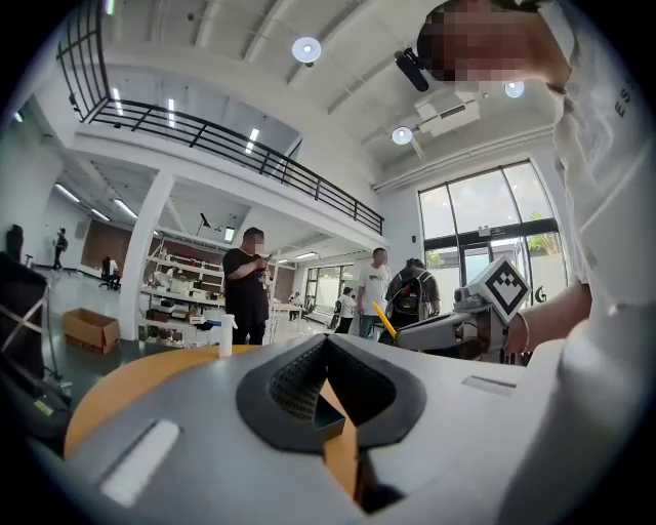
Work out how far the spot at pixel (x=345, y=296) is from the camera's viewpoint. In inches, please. About 154.7 inches
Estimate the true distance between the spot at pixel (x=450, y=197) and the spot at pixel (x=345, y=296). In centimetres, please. About 404.6 centimetres
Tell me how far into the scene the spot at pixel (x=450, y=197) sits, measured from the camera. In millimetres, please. About 3499 millimetres
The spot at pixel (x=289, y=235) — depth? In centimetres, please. About 397.4 centimetres
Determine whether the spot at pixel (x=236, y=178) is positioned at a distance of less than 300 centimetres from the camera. Yes
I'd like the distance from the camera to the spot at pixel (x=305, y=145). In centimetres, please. About 332.0 centimetres
